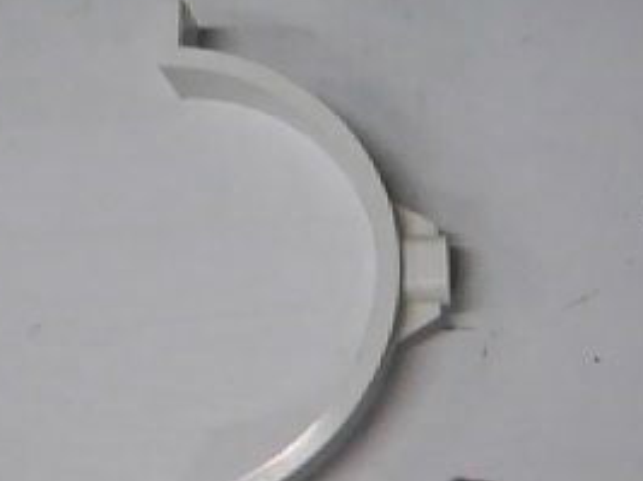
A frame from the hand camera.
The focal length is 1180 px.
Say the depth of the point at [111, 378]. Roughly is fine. The point at [111, 378] sits about 31cm away.
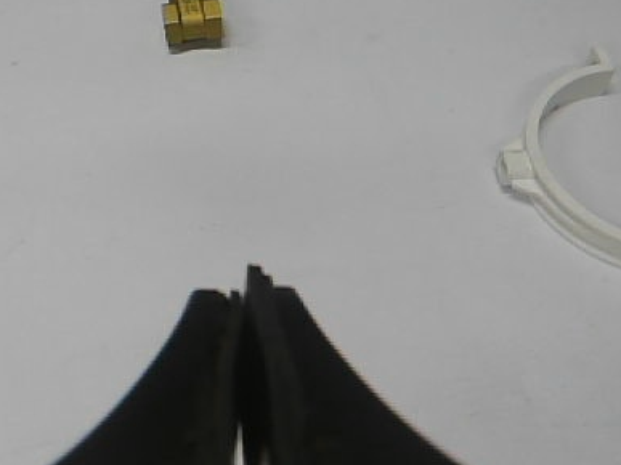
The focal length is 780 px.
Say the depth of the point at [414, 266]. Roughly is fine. The point at [414, 266] sits about 38cm away.
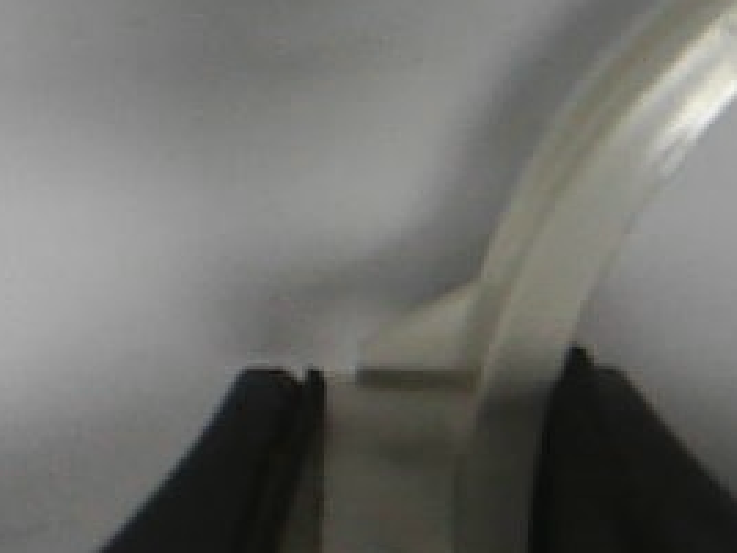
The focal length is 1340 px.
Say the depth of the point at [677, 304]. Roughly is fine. The point at [677, 304] sits about 15cm away.
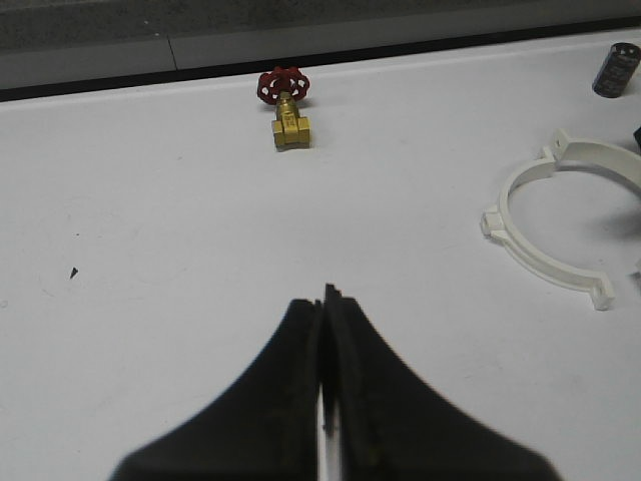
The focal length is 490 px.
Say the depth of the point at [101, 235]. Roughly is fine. The point at [101, 235] sits about 41cm away.
